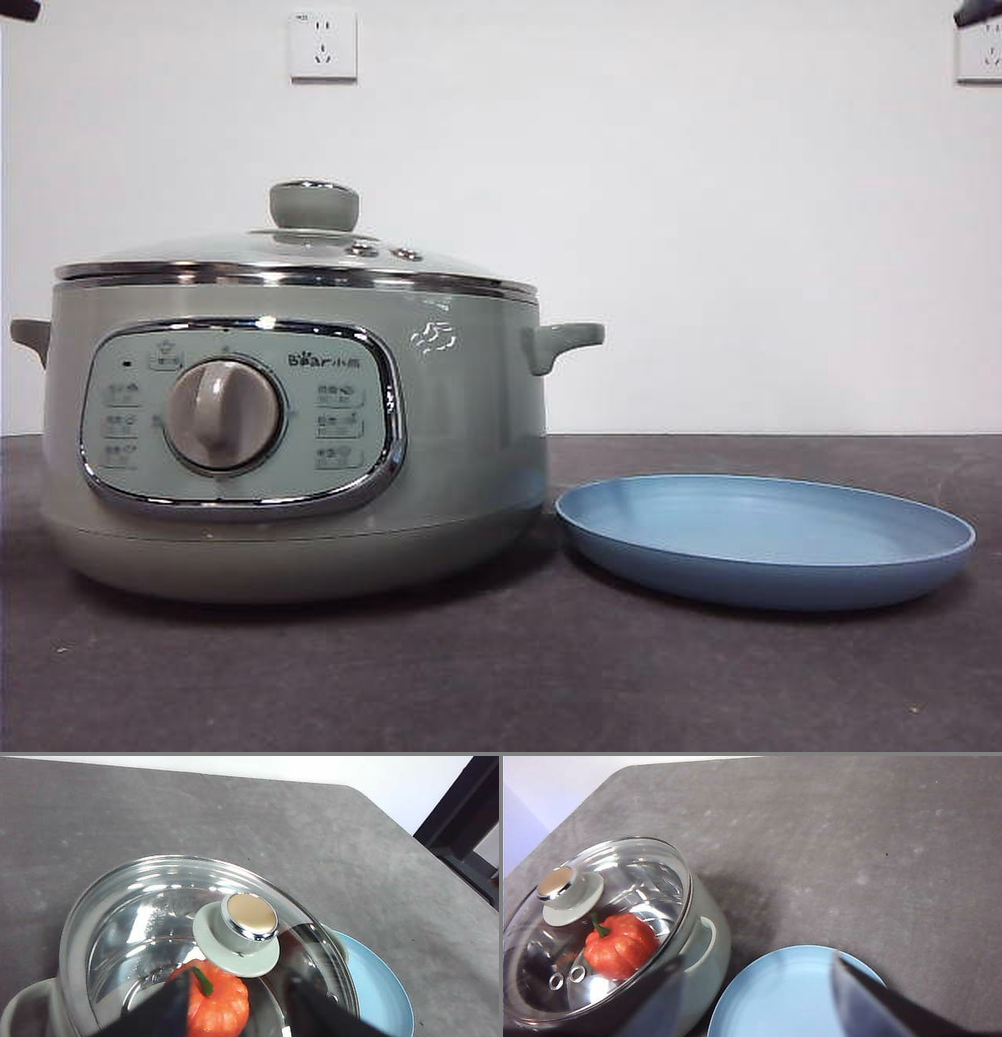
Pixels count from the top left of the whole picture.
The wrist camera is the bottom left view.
Prompt: from the fingertips, is the orange-red pumpkin at <215, 1009> under 0.4 meters away
(yes/no)
Response: yes

